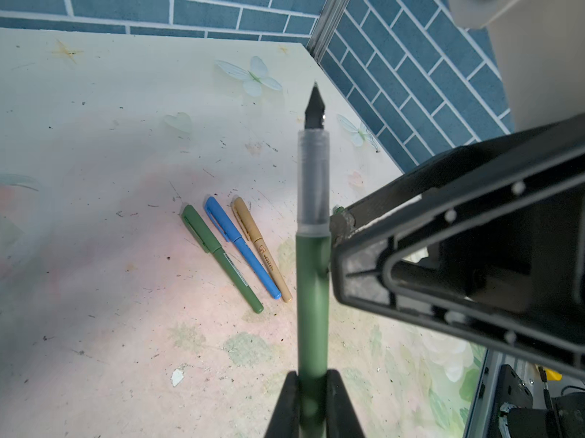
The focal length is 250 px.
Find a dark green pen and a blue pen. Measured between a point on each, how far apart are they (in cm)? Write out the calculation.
Dark green pen: at (192, 219), depth ≈ 26.9 cm
Blue pen: at (216, 215), depth ≈ 28.4 cm
Gap in the image plane ≈ 2.2 cm
Depth gap = 28.4 - 26.9 = 1.5 cm
Distance = √(gap in the image plane² + depth gap²) = √(2.2² + 1.5²) = 2.7 cm
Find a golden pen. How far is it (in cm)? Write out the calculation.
Position in the image: (241, 213)
Opposite edges: (234, 199), (287, 302)
Size in the image = √((287 - 234)² + (302 - 199)²) = 116 px
Real size ≈ 13.3 cm
Depth = focal length · real size / size in the image = 250 · 13.3 / 116 = 28.7 cm
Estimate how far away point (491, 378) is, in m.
0.408
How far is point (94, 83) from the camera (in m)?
0.288
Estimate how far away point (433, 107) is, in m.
0.516
